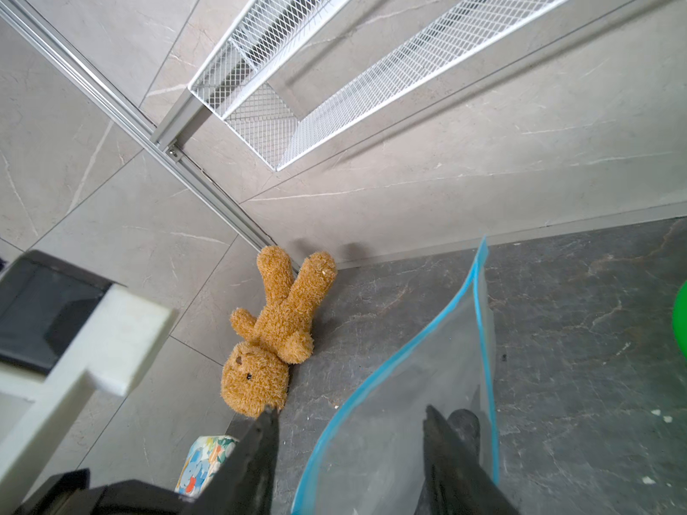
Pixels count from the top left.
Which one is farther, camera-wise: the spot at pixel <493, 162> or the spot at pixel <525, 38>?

My answer is the spot at pixel <493, 162>.

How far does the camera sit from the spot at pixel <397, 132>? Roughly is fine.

That's 41 centimeters.

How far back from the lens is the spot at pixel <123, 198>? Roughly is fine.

Roughly 57 centimeters from the viewpoint.

